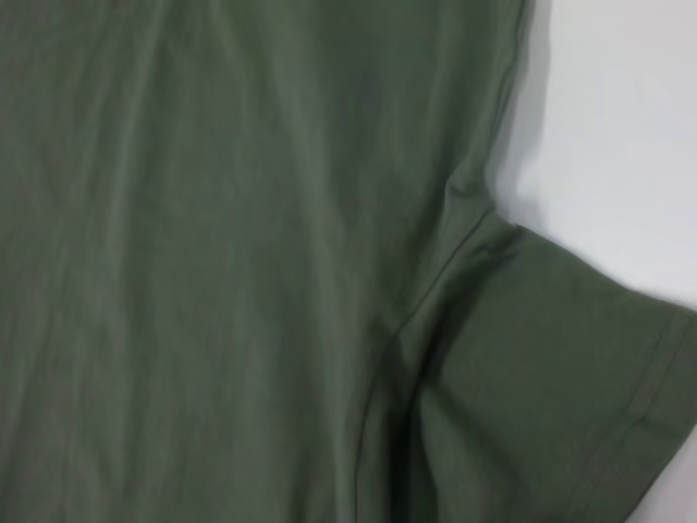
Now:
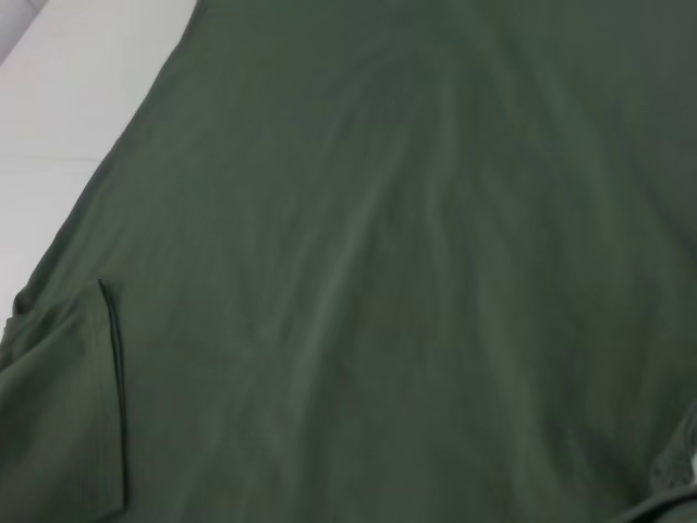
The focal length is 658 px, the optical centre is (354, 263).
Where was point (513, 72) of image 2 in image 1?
out of view
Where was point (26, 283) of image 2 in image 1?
out of view
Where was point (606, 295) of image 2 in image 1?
[394, 32]
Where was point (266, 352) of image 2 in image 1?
[77, 219]
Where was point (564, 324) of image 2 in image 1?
[358, 77]
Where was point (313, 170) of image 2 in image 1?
[97, 21]
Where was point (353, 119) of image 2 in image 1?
out of view
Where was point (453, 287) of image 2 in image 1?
[248, 83]
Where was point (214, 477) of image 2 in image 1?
[45, 359]
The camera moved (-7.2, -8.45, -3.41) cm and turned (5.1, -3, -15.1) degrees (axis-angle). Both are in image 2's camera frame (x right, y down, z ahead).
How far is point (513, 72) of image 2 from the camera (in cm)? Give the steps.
In image 1: out of view, so can't triangulate
Estimated depth ≈ 45.8 cm
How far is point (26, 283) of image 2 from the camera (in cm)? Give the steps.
In image 1: out of view, so can't triangulate
Estimated depth ≈ 56.9 cm
